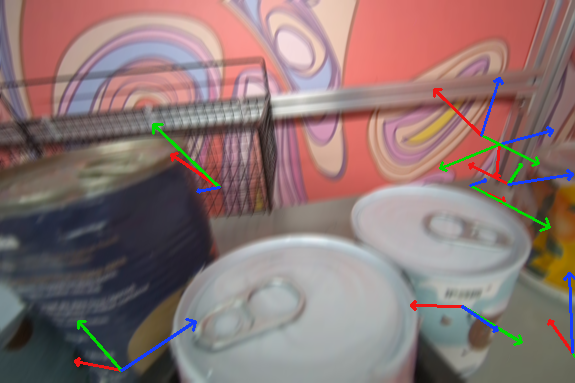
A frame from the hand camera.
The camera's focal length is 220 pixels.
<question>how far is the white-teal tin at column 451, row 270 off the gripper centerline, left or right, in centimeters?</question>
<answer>right 5.8cm</answer>
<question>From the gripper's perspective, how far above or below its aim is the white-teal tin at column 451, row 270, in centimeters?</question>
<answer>up 2.5cm</answer>
